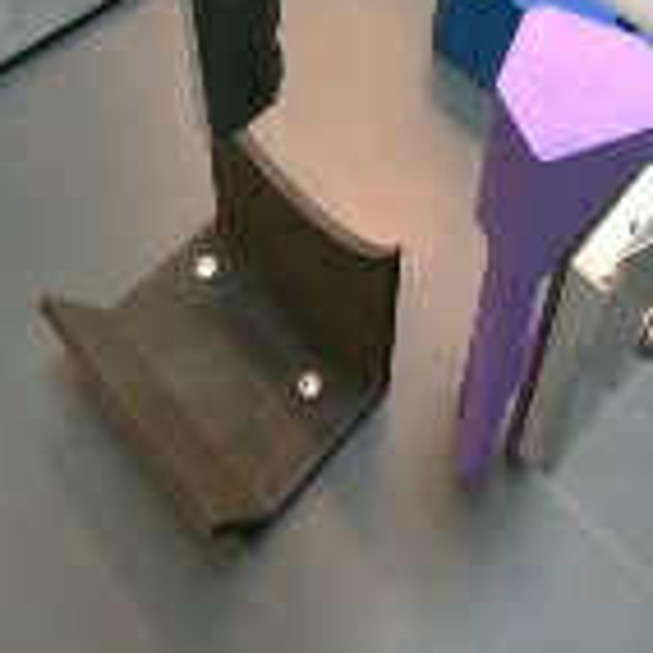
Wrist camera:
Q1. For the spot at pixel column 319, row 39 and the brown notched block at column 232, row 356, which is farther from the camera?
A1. spot at pixel column 319, row 39

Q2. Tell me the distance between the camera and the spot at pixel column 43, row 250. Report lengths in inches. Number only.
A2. 15.2

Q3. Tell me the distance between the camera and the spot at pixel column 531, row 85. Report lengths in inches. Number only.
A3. 8.3

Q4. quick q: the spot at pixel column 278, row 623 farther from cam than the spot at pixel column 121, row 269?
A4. no

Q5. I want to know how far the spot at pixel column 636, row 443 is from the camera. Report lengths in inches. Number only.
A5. 12.9

